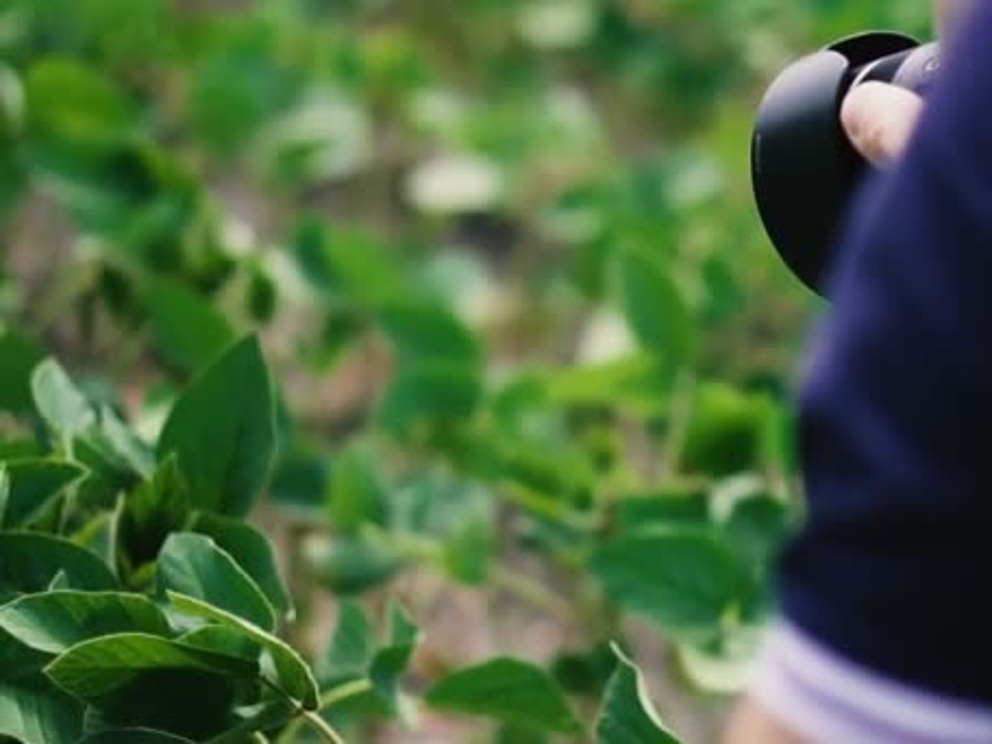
### What is the distance between the camera and the green leaf near column 225, row 431?
1.38 m.

### Hey, which is nearer the camera, the point at column 442, row 375 or the light green leaf near column 155, row 679?
The light green leaf near column 155, row 679.

### Nearer to camera: the black camera near column 821, row 144, or the point at column 355, row 579?
The black camera near column 821, row 144.

### Estimate depth: the point at column 862, row 266.
0.96 m.

### What's the distance between the light green leaf near column 155, row 679 and the green leaf near column 225, row 431?
0.14 m.

### From this vantage point, how far off is the point at column 914, row 310?
0.95 m.

